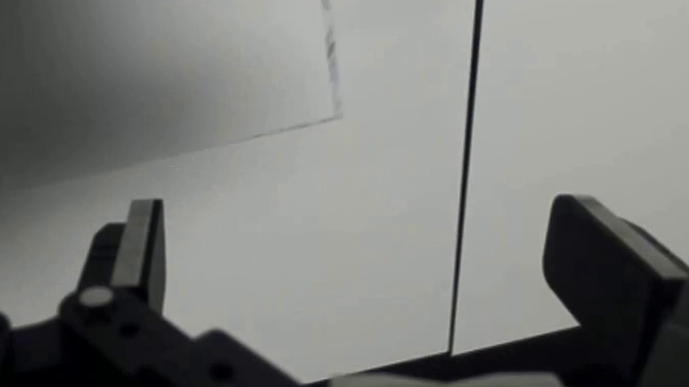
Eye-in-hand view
* **the spot at (x=6, y=292)-the spot at (x=356, y=310) closer to camera:** The spot at (x=6, y=292).
* **camera range to the spot at (x=683, y=15):** 0.49 m.
* **less depth (the spot at (x=30, y=49) vs the spot at (x=47, y=280)):** The spot at (x=30, y=49).
* **the spot at (x=53, y=182)–the spot at (x=47, y=280) distance:** 0.07 m.
* **the spot at (x=53, y=182) depth value:** 0.39 m.
* **the spot at (x=6, y=292)–the spot at (x=30, y=49) distance:** 0.17 m.
